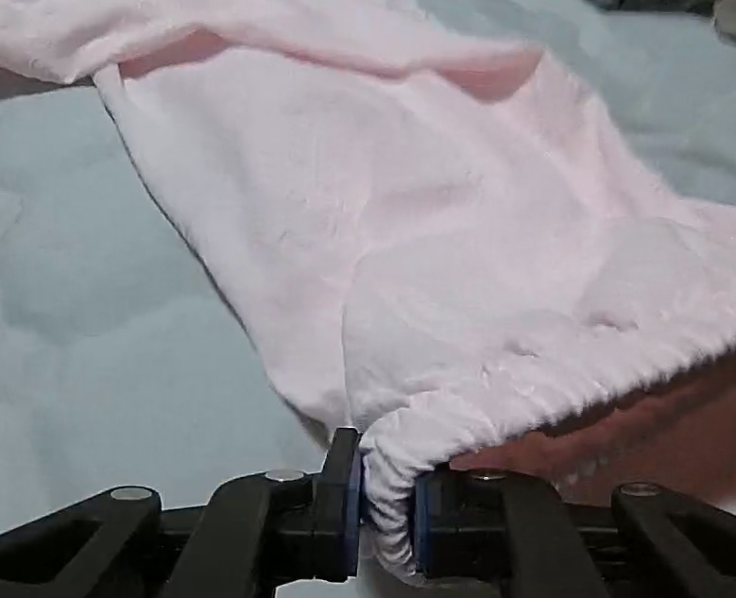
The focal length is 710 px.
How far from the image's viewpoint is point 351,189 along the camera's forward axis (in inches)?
12.34

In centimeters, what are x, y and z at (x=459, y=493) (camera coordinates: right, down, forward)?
(1.4, 3.0, 10.6)

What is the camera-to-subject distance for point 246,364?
29.3cm

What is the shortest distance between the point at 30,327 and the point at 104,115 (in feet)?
0.547

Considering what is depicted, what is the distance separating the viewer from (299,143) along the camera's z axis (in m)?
0.333

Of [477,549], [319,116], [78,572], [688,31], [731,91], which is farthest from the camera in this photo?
[688,31]

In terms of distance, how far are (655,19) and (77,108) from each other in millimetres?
413

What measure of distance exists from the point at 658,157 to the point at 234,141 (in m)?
0.228

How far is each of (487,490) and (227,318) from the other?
0.223m

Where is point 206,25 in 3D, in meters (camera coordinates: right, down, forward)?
(-0.103, -0.172, 0.413)

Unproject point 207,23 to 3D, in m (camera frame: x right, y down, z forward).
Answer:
(-0.103, -0.175, 0.417)

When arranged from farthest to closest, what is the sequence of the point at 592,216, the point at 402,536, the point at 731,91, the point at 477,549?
the point at 731,91 > the point at 592,216 > the point at 402,536 > the point at 477,549

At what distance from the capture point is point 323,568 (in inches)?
3.75

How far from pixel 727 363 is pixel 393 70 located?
27.6 cm

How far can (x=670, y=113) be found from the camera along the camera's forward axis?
0.389m

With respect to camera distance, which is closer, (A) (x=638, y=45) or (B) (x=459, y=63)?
(B) (x=459, y=63)

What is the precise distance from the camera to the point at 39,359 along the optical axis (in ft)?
0.985

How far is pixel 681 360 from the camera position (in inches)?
5.03

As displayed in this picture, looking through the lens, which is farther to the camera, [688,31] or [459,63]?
[688,31]

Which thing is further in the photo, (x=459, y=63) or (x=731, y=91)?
(x=731, y=91)

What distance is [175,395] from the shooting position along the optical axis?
11.24 inches

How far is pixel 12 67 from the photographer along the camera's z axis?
1.407ft

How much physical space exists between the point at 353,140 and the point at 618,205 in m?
0.127
